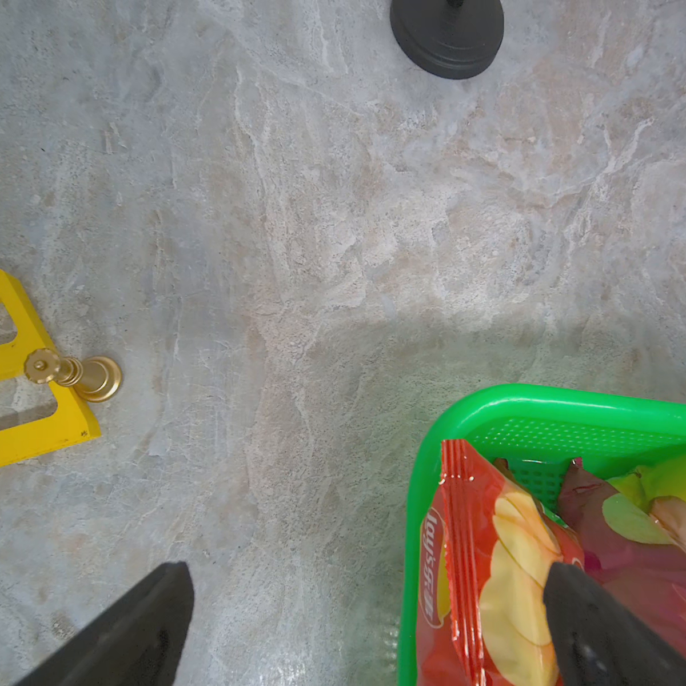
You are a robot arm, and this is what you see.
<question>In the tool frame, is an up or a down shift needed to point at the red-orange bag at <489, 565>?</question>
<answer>The gripper should go down.</answer>
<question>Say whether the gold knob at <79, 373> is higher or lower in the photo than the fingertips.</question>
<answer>The gold knob at <79, 373> is higher in the photo.</answer>
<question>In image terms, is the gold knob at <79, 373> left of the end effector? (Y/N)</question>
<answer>Y</answer>
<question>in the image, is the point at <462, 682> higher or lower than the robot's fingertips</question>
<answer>The point at <462, 682> is lower in the image.</answer>
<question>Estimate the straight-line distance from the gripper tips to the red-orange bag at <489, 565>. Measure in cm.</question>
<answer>6 centimeters from the fingertips.</answer>
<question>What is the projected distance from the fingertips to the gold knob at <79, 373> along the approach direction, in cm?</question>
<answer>Something like 15 centimeters.</answer>
